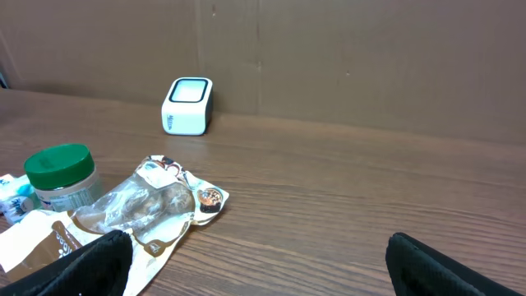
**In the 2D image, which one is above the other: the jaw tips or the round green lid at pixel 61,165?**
the round green lid at pixel 61,165

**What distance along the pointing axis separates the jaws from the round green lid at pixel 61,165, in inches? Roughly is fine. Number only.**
7

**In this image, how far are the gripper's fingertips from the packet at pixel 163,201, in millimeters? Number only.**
260

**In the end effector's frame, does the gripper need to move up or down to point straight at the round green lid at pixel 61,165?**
down

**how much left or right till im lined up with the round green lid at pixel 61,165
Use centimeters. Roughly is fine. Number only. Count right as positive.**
-23

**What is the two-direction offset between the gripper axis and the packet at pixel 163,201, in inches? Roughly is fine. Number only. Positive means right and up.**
[-5, -5]

